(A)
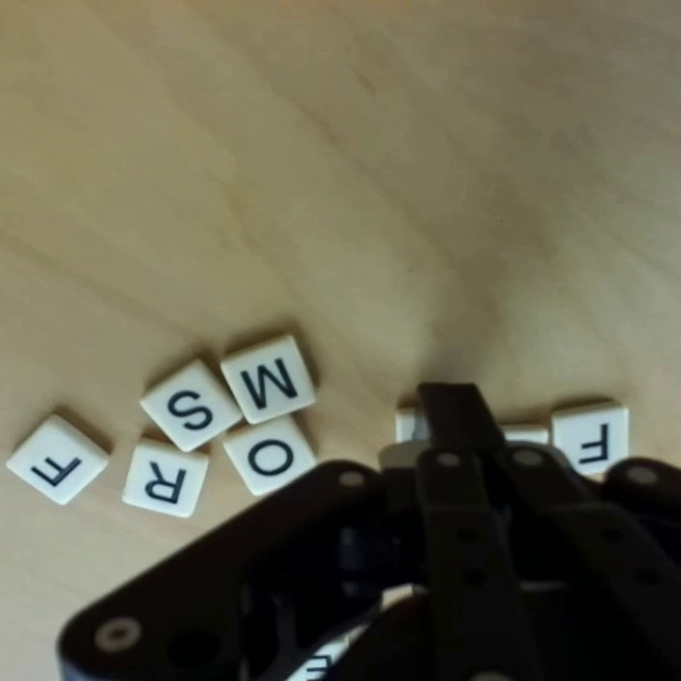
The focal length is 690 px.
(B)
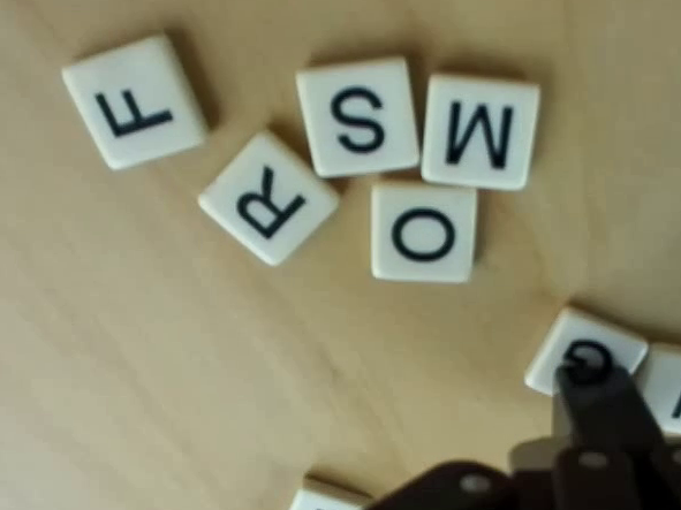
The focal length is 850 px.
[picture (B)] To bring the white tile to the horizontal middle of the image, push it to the right.
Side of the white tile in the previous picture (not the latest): left.
